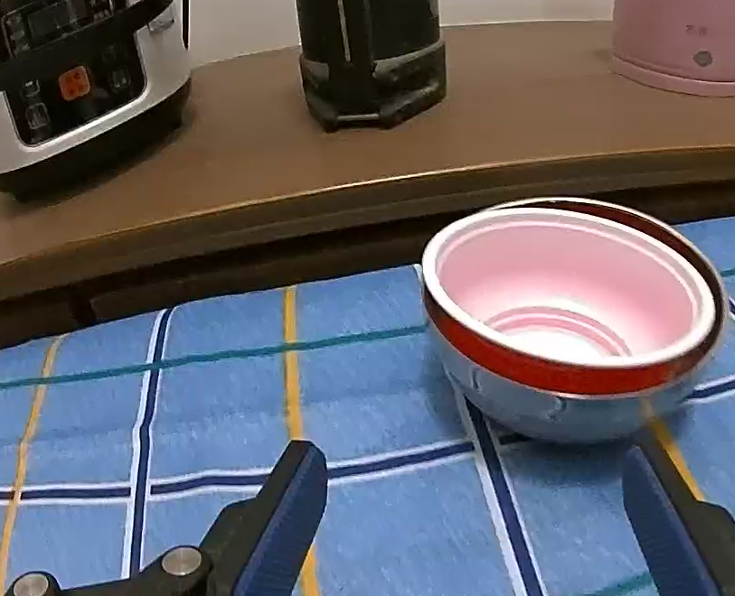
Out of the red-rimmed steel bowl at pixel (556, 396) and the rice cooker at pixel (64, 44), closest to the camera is the red-rimmed steel bowl.
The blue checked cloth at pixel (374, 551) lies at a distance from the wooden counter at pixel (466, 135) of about 0.270 meters.
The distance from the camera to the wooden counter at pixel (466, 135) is 0.360 meters.
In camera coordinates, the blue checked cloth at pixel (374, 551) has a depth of 0.199 meters.
